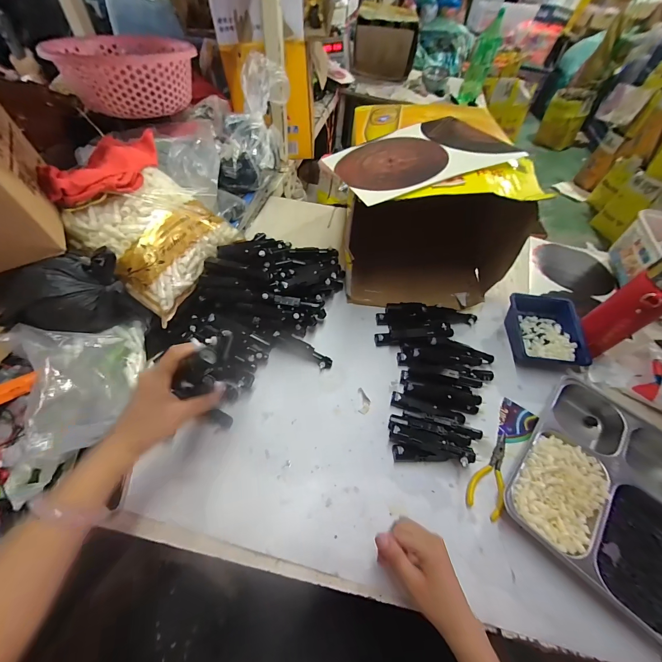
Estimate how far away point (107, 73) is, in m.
0.609
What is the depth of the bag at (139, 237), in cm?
52.0
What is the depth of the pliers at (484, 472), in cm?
44.2
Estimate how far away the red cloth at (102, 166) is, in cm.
49.4
